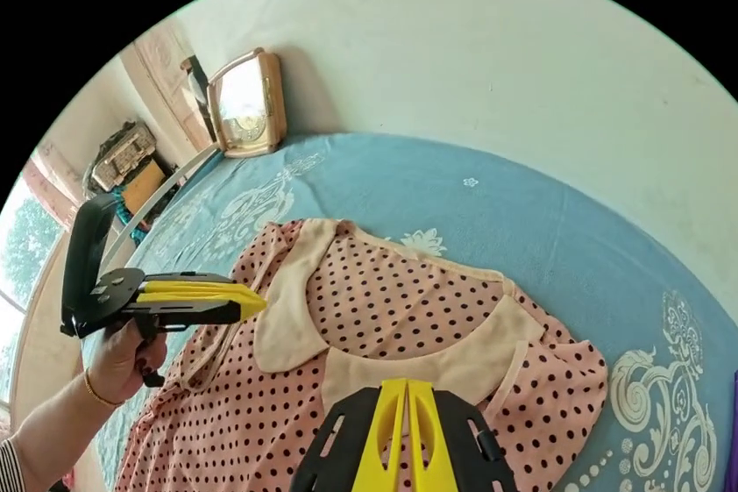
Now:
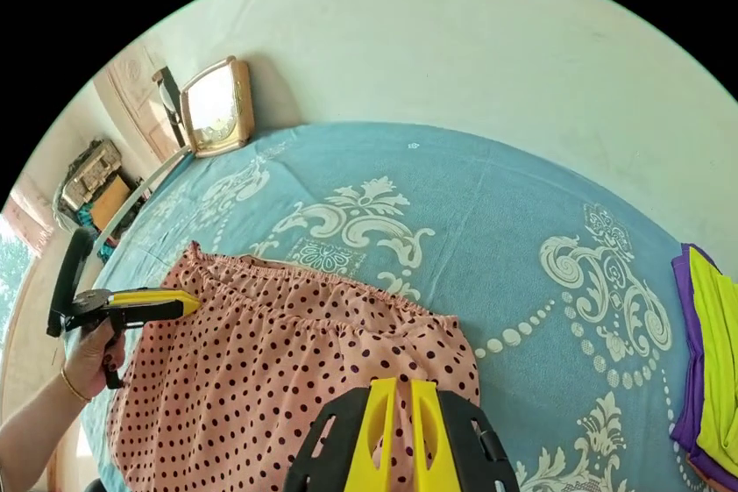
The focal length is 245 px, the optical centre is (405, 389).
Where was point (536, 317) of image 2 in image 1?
[588, 475]
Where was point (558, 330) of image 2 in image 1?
[606, 491]
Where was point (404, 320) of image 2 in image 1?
hidden
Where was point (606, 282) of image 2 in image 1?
[670, 417]
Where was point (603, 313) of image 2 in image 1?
[657, 462]
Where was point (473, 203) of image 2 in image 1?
[543, 289]
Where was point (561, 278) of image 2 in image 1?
[627, 417]
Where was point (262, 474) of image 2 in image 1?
out of view
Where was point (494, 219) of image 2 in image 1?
[566, 320]
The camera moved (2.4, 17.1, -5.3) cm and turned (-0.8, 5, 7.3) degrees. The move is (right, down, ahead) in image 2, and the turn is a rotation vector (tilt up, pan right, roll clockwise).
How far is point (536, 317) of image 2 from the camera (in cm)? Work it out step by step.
Same point in image 1: (588, 475)
Lens distortion: too large to triangulate
Depth by eye ≈ 30.3 cm
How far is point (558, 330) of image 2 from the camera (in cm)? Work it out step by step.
Same point in image 1: (606, 491)
Lens distortion: too large to triangulate
Depth by eye ≈ 29.6 cm
